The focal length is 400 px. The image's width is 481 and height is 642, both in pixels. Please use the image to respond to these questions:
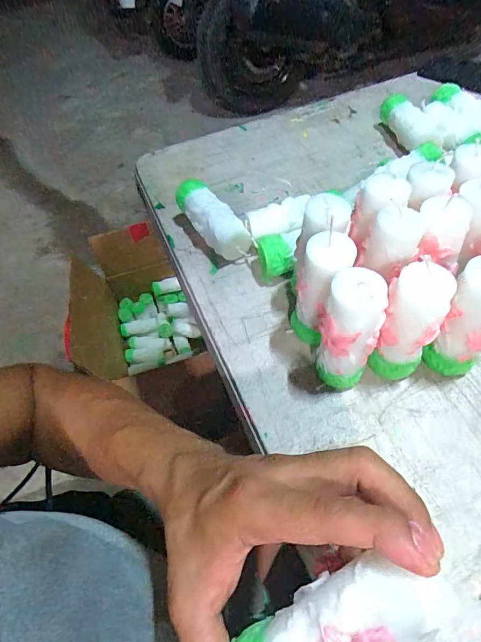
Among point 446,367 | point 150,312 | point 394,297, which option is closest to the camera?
point 394,297

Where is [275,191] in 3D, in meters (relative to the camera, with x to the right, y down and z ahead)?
(0.044, -0.163, 0.503)

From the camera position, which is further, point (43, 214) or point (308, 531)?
point (43, 214)

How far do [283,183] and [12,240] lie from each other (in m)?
1.666

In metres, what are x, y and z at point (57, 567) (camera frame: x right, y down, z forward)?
(-0.114, 0.154, 0.250)

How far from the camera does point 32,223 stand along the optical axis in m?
1.821

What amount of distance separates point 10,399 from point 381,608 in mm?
307

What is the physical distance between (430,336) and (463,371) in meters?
0.075

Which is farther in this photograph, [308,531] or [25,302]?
[25,302]

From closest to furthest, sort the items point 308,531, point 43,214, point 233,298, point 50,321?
point 308,531 < point 233,298 < point 50,321 < point 43,214

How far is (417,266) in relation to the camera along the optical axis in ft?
0.907

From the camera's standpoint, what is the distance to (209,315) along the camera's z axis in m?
0.403

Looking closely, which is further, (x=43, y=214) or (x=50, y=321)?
(x=43, y=214)

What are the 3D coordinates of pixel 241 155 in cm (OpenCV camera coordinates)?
(0.2, -22.7, 54.9)

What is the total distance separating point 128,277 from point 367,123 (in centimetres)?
86.1

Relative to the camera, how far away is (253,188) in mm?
509

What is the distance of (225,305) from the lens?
40.1cm

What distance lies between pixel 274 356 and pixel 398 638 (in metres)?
0.228

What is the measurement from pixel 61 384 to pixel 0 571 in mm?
180

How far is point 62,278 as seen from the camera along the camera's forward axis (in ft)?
5.005

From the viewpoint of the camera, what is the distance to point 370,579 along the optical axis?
17.2cm

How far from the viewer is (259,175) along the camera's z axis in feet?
1.698

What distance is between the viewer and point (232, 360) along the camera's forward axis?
37.0 centimetres
